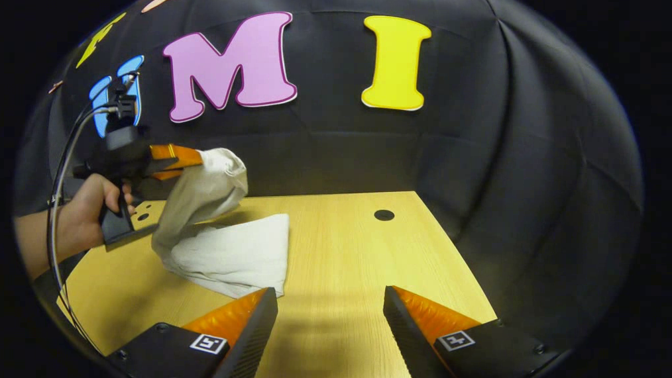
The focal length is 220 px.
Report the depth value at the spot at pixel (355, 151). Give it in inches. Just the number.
22.0
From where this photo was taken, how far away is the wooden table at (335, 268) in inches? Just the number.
15.0
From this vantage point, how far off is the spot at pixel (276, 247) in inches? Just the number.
15.4
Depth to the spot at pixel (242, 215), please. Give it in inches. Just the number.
22.4
